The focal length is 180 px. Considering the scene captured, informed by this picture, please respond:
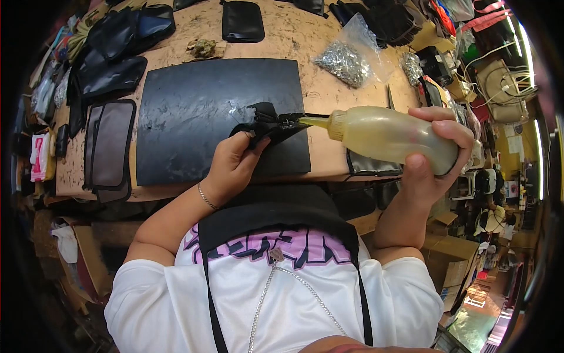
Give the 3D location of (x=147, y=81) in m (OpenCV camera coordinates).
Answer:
(-0.349, -0.230, 0.305)

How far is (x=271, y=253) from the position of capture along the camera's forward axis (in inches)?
8.52

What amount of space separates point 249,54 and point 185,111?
22.9 cm

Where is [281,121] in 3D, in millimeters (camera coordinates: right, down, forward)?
(-5, -44, 149)

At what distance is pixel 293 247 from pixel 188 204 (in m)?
0.175

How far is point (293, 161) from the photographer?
0.402 metres

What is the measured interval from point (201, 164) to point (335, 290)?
33.0cm

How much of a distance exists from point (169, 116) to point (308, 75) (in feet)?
1.217

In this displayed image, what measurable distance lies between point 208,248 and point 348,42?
0.629 metres

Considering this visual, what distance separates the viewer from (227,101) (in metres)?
0.363

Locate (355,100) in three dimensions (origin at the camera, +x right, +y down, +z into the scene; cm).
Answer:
(20.5, -22.0, 48.0)

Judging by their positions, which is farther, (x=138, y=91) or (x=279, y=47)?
(x=279, y=47)

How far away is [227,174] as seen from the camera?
238 mm

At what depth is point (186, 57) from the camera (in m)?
0.351

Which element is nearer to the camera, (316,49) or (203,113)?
(203,113)

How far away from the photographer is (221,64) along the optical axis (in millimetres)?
361

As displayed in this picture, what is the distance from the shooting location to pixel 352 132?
139 mm

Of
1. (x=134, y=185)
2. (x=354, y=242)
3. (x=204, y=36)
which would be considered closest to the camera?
(x=354, y=242)

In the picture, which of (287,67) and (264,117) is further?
(287,67)

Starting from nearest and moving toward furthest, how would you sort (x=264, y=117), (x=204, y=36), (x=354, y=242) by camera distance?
(x=264, y=117)
(x=354, y=242)
(x=204, y=36)

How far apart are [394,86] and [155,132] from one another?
773 millimetres

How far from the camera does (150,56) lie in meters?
0.323

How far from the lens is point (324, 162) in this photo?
0.441m
